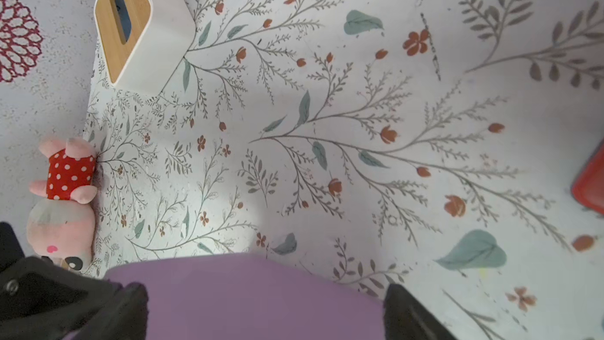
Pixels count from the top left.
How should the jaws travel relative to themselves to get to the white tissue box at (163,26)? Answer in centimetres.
12.0 centimetres left, 4.4 centimetres up, 29.1 centimetres forward

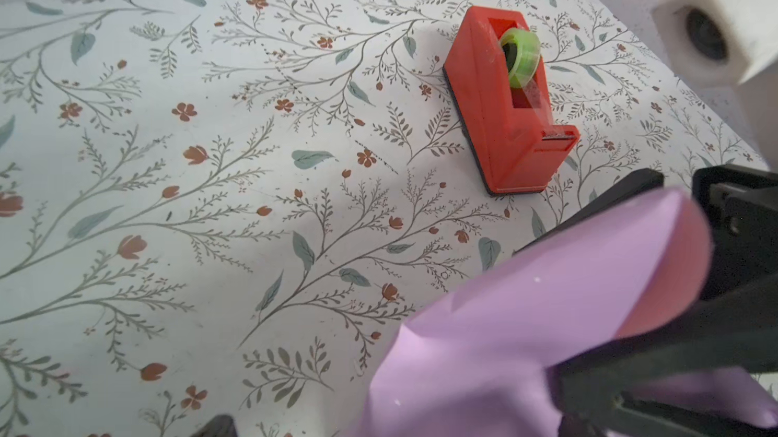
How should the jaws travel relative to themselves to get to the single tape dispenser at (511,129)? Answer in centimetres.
8.0 centimetres right, 3.3 centimetres up, 21.5 centimetres forward

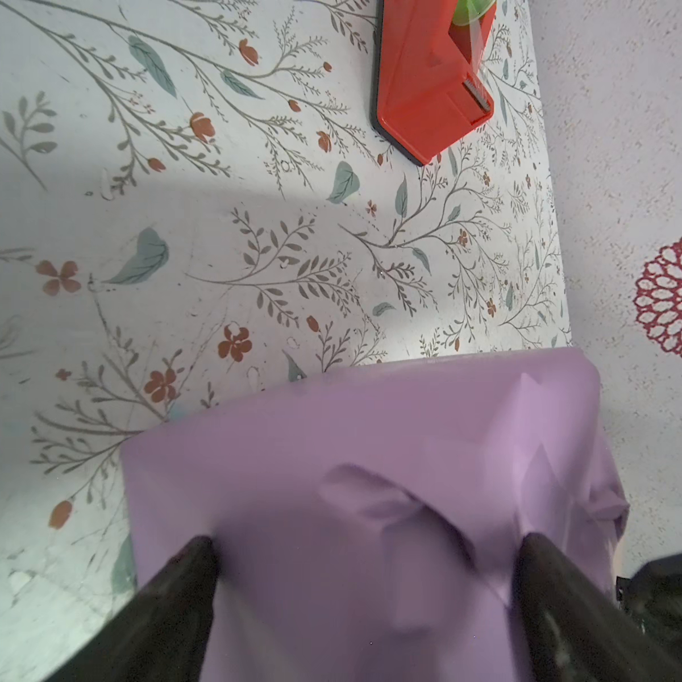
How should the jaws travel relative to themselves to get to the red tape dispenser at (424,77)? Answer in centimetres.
3.1 centimetres right, 11.6 centimetres up, 22.6 centimetres forward

